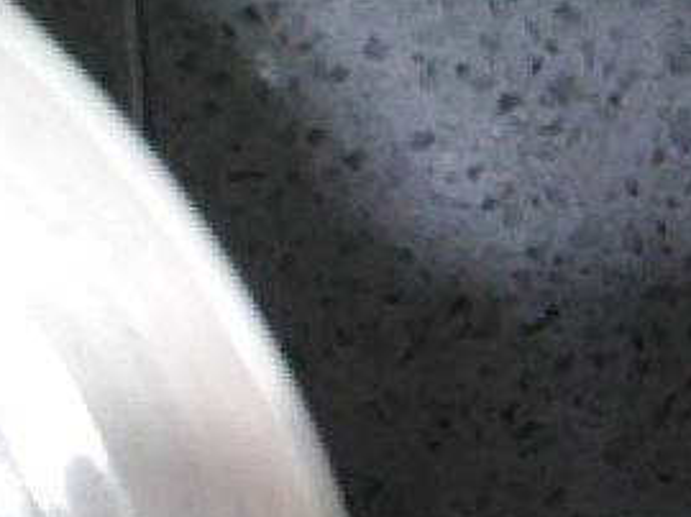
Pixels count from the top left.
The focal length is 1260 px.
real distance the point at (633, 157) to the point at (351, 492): 2 inches
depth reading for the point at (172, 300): 5 inches
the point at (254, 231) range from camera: 6 inches
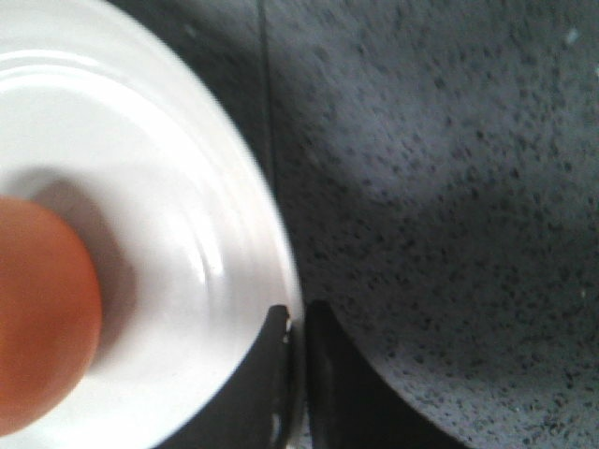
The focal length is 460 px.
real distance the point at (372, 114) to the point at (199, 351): 4 inches
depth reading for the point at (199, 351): 6 inches
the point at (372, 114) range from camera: 6 inches
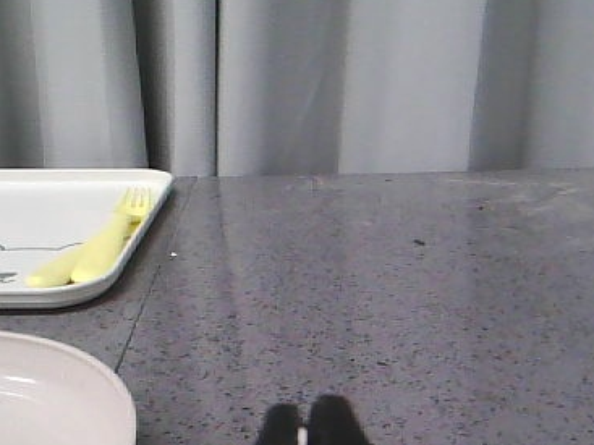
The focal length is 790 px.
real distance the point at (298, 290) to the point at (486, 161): 14 inches
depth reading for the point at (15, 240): 21 inches
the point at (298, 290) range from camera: 18 inches
